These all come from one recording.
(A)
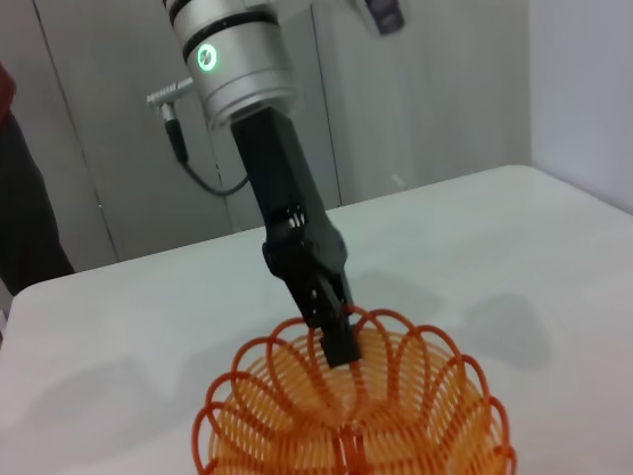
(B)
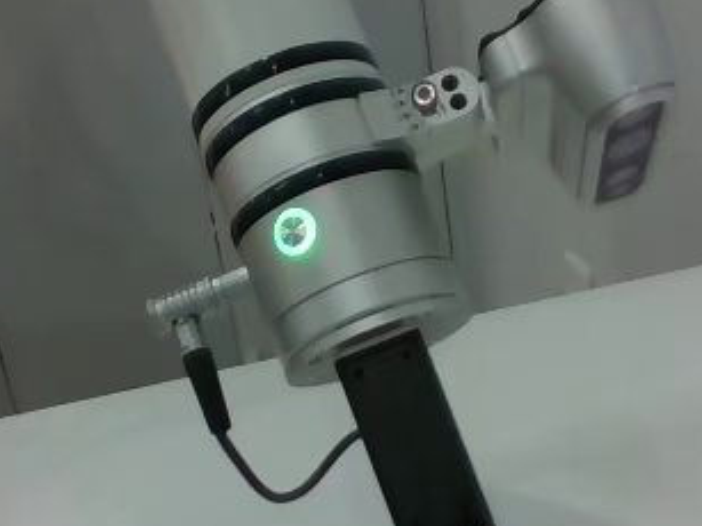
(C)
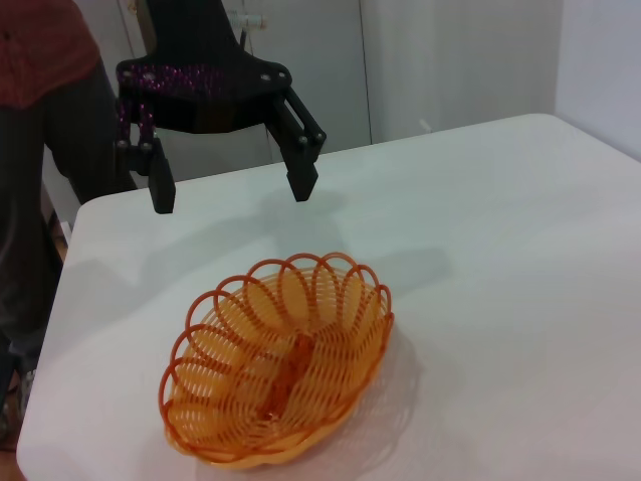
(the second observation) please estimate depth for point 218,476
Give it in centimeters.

65.0 cm

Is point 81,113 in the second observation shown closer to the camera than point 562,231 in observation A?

No

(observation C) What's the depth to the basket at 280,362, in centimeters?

42.5 cm

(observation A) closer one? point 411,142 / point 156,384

Point 156,384

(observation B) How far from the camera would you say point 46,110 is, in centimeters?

169.5 cm

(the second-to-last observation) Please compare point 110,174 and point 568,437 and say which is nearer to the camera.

Point 568,437

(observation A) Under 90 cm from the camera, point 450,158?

No

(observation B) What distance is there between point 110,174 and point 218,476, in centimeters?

113.1 cm

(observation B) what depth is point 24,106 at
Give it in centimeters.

168.9 cm

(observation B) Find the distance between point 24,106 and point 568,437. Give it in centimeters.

118.2 cm

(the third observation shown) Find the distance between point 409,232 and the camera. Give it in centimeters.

57.7 cm

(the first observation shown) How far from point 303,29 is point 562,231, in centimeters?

118.4 cm

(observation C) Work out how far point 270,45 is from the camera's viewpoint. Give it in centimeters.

164.2 cm

